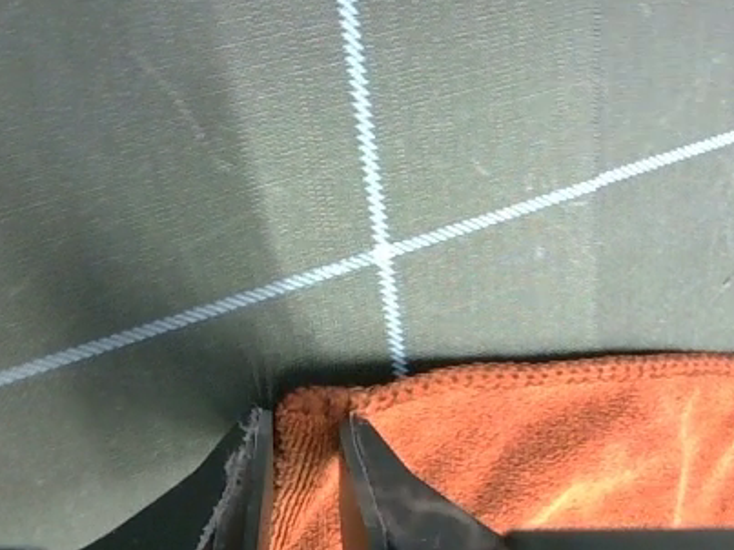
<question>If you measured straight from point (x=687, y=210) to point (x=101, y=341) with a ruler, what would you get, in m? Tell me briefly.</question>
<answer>The Euclidean distance from point (x=687, y=210) to point (x=101, y=341) measures 0.141 meters.</answer>
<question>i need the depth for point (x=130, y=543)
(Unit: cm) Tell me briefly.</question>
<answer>In camera coordinates, point (x=130, y=543) has a depth of 7.6 centimeters.</answer>
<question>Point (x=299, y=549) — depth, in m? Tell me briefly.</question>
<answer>Point (x=299, y=549) sits 0.158 meters from the camera.</answer>
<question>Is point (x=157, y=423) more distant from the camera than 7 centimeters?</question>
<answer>yes</answer>
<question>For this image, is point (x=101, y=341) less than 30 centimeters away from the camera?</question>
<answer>yes</answer>
